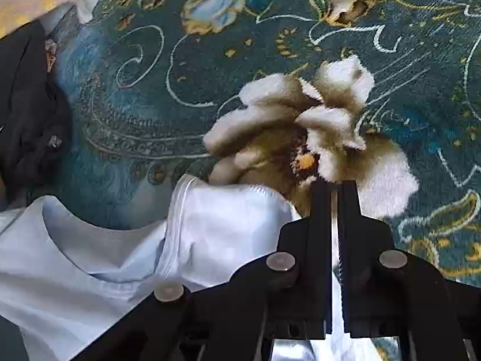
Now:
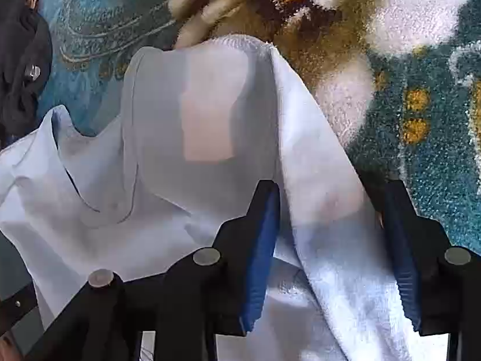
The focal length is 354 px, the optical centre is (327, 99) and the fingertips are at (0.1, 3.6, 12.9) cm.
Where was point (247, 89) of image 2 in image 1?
[273, 228]
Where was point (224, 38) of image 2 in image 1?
[260, 189]
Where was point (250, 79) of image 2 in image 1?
[275, 222]
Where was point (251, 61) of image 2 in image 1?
[281, 210]
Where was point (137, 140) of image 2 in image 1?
[183, 243]
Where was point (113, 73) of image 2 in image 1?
[146, 176]
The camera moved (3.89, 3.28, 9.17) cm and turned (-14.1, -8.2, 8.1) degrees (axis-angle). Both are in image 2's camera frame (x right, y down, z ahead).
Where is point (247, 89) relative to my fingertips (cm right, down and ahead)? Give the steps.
In image 1: (273, 228)
Lens distortion: small
Without the rotation = (273, 228) rotated by (14.1, 8.2, -8.1) degrees = (337, 138)
Parallax in x = 337 − 247 = 90 px
Pixels from centre = 337 − 327 = 10 px
Depth = (focal length × move right − pixels from centre × move ahead) ÷ parallax = (354 × 3.89 − 10 × 9.17) ÷ 90 = (1377.06 − 91.7) ÷ 90 = 1285.36 ÷ 90 = 14.3 cm
Right of the camera = (x − centre x) × depth ÷ focal length = (247 − 327) × 14.3 ÷ 354 = -3.2 cm
Down from the camera = (y − centre y) × depth ÷ focal length = (89 − 99) × 14.3 ÷ 354 = -0.4 cm
Offset = (right, down, depth) − fingertips = (-3.2, -0.4, 14.3) − (0.1, 3.6, 12.9) = (-3.3, -4.0, 1.4) cm
If I closed now, would that point be between the fingertips? no
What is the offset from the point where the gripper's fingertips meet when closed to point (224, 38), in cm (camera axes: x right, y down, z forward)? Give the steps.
In image 1: (260, 189)
Lens distortion: small
Without the rotation = (260, 189) rotated by (14.1, 8.2, -8.1) degrees = (319, 104)
Parallax in x = 319 − 224 = 95 px
Pixels from centre = 319 − 327 = -8 px
Depth = (focal length × move right − pixels from centre × move ahead) ÷ parallax = (354 × 3.89 − (-8) × 9.17) ÷ 95 = (1377.06 − (-73.36)) ÷ 95 = 1450.42 ÷ 95 = 15.3 cm
Right of the camera ≈ -4.7 cm
Down from the camera ≈ -2.7 cm
Offset = (right, down, depth) − fingertips = (-4.7, -2.7, 15.3) − (0.1, 3.6, 12.9) = (-4.8, -6.3, 2.4) cm
If I closed now, would that point be between the fingertips? no
